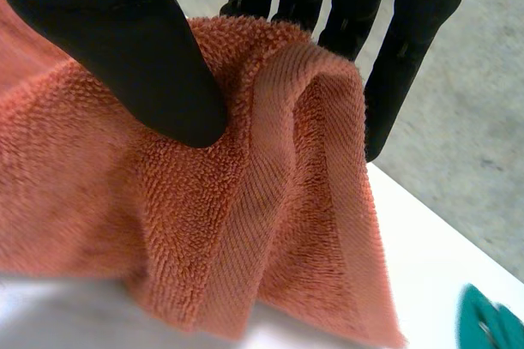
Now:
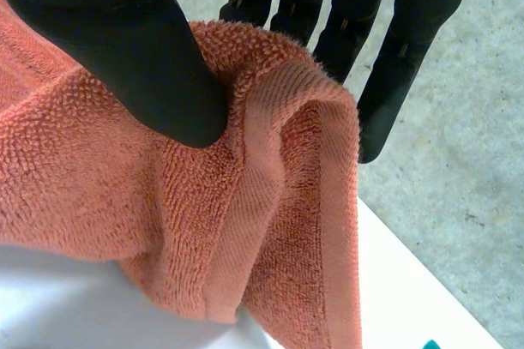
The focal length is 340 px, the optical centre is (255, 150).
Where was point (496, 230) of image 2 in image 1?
[516, 172]
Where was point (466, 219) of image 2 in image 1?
[483, 166]
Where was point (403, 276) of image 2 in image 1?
[427, 229]
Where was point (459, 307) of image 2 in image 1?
[486, 257]
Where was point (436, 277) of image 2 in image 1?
[459, 230]
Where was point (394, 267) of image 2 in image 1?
[416, 221]
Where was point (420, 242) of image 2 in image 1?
[438, 196]
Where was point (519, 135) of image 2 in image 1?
out of view
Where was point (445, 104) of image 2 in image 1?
[447, 48]
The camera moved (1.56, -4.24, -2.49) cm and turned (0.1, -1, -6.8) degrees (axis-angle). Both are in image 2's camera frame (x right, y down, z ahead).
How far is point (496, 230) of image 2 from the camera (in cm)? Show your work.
Same point in image 1: (516, 172)
Lens distortion: small
Without the rotation = (516, 172) rotated by (-0.1, 1, 6.8) degrees = (521, 204)
Disparity in y = 204 - 230 = -26 px
Pixels from centre = 204 - 150 = 54 px
Depth = (focal length * move down - pixels from centre * move ahead) / disparity = (340 * (-4.24) - 54 * (-2.49)) / (-26) = (-1441.6 - (-134.46)) / (-26) = -1307.14 / (-26) = 50.3 cm
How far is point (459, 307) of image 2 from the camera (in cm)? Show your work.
Same point in image 1: (486, 257)
Lens distortion: small
Without the rotation = (486, 257) rotated by (-0.1, 1, 6.8) degrees = (480, 286)
Disparity in x = 480 - 459 = 21 px
Pixels from centre = 480 - 255 = 225 px
Depth = (focal length * move right - pixels from centre * move ahead) / disparity = (340 * 1.56 - 225 * (-2.49)) / 21 = (530.4 - (-560.25)) / 21 = 1090.65 / 21 = 51.9 cm
